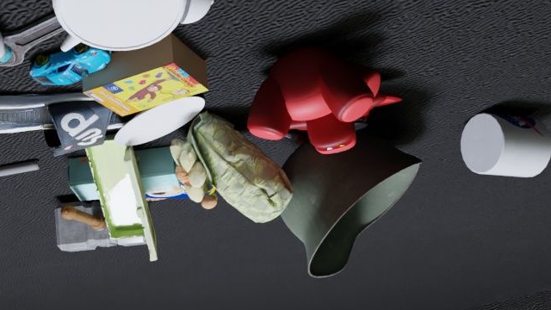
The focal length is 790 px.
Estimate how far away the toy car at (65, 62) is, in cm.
94.1
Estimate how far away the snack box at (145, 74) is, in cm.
96.8
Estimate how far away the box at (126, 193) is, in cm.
119.0
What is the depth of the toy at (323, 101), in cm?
100.0
